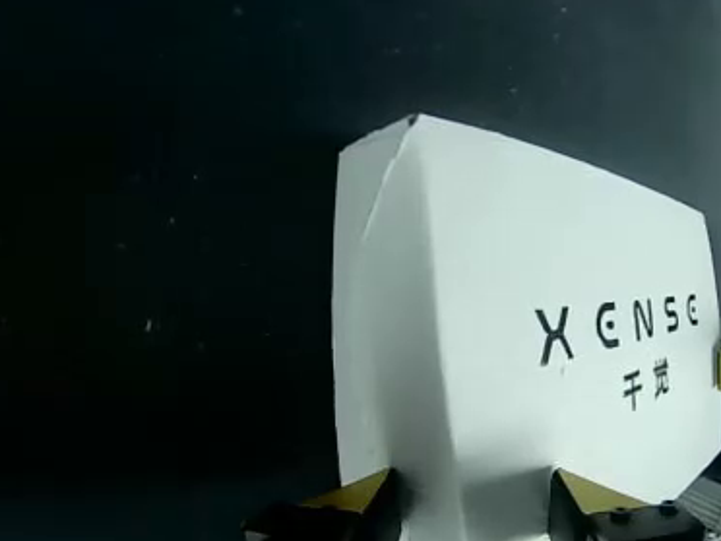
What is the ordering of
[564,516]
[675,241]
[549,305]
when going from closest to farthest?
[564,516] < [549,305] < [675,241]

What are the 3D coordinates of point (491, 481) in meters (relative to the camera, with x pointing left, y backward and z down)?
(-0.032, -0.092, 0.055)

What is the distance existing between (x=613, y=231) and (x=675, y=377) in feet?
0.266

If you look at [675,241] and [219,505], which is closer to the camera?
[219,505]

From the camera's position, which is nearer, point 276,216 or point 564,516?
point 564,516

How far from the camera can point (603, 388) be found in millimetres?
115

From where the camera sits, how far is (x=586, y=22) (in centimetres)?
16.7

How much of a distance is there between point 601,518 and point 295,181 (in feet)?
0.396

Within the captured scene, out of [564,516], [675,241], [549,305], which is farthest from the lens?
[675,241]

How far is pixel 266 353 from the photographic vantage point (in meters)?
0.125

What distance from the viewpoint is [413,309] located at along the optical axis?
9.8 centimetres

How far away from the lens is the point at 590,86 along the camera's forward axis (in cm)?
17.3

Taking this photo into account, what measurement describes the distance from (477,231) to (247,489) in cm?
11.2

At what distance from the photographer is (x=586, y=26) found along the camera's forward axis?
0.167 m

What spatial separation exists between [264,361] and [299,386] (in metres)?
0.015

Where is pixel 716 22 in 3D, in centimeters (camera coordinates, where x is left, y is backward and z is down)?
(-33.6, -25.0, -29.4)

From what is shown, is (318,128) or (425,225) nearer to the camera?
(425,225)

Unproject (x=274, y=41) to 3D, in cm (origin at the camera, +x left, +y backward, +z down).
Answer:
(3.2, -11.4, -7.2)

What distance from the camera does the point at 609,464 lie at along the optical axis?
0.112m

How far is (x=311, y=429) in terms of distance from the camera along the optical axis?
133mm

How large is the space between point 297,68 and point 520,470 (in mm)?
137

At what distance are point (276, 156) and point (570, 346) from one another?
0.107 metres

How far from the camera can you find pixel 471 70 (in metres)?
0.144
